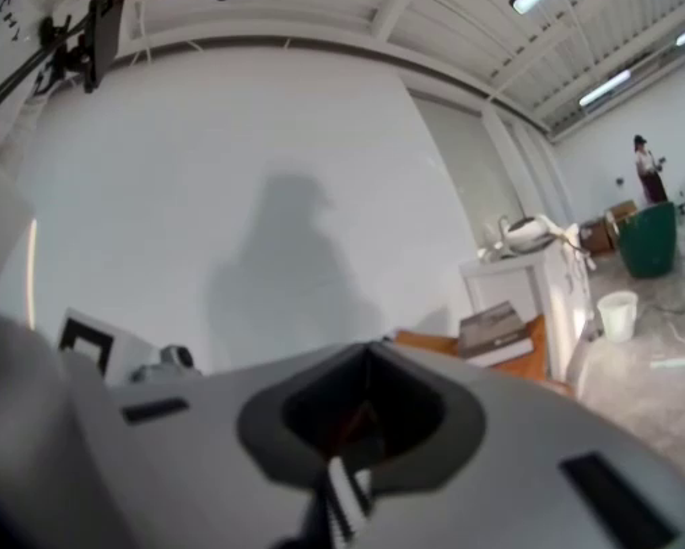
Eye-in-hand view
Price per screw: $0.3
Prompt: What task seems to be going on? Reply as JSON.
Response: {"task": "unclear; the gripper is facing a blank wall"}

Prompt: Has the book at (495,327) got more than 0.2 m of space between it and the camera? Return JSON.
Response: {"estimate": true}

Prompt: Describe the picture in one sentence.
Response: A wide-angle view over a grey gripper shows a white wall with a large shadow on it, and a bright room with a white stand, containers and a person in a dark hat at the right.

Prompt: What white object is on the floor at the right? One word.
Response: Bucket

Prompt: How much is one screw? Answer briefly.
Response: $0.3 per screw

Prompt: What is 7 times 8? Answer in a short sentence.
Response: 7 times 8 is 56.

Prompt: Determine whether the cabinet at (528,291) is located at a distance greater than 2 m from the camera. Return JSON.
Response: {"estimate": false}

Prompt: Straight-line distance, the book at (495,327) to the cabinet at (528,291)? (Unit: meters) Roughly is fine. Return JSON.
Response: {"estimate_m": 0.65}

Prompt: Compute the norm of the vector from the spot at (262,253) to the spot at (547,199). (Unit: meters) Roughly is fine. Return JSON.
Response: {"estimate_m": 3.88}

